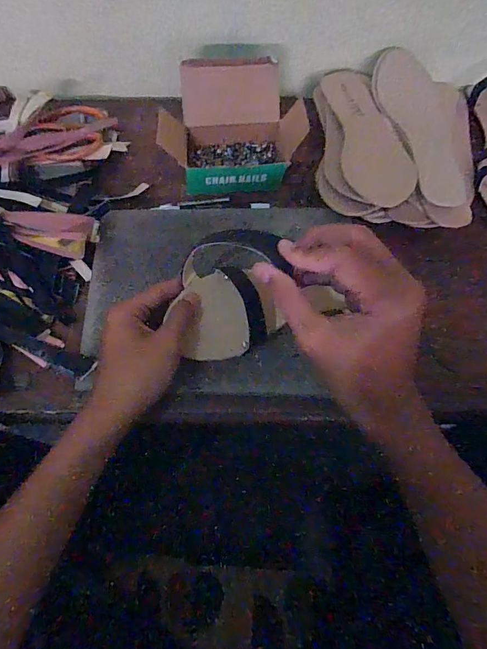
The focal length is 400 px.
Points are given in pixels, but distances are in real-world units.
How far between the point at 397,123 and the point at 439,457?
0.38 meters

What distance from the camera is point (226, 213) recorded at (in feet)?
1.54

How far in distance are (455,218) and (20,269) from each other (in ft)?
1.54

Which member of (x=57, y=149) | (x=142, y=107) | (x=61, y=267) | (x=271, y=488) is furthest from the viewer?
(x=142, y=107)

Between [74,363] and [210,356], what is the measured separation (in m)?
0.14

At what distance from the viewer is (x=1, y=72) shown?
507 millimetres

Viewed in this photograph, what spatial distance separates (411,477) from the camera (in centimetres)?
35.6

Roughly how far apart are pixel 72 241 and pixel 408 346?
12.27 inches

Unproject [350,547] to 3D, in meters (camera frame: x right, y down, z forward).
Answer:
(0.083, 0.178, 0.351)

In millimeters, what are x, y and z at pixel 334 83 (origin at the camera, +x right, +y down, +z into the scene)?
(116, -317, 508)

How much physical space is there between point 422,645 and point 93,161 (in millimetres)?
546

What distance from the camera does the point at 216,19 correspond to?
450 mm

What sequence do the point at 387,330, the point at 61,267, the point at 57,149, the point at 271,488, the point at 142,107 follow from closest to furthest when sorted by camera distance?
the point at 387,330 → the point at 271,488 → the point at 61,267 → the point at 57,149 → the point at 142,107

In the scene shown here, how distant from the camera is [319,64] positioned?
1.670 feet

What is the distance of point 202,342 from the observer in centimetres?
36.0

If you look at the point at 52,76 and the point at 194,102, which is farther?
the point at 52,76

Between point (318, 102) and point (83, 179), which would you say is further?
point (318, 102)

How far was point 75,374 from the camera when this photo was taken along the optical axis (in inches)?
14.99

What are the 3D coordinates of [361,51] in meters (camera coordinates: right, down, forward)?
(0.149, -0.353, 0.501)

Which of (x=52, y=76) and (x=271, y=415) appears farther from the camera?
(x=52, y=76)

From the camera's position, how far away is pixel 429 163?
0.46m

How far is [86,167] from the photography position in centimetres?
45.8

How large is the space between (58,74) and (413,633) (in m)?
0.72
